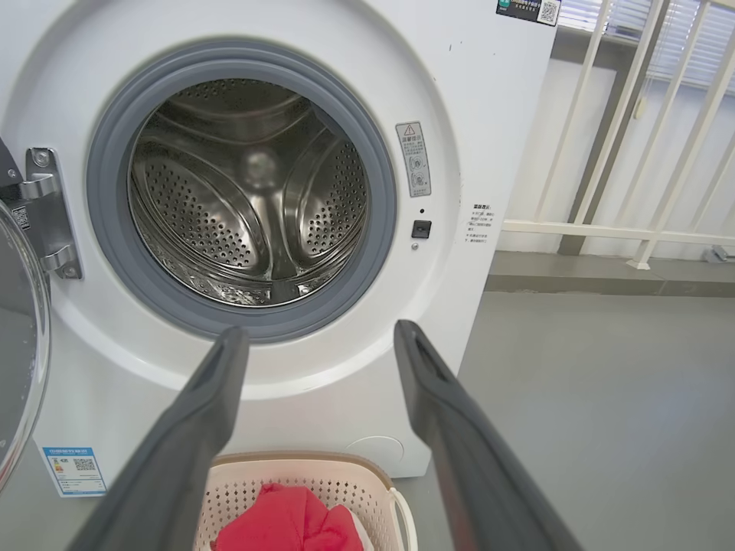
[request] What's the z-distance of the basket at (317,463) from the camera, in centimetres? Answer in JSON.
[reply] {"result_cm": 48}
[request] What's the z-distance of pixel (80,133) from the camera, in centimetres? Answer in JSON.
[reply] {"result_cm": 30}
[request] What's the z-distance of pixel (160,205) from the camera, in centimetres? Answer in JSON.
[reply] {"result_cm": 61}
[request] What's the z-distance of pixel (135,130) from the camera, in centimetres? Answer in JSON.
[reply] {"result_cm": 31}
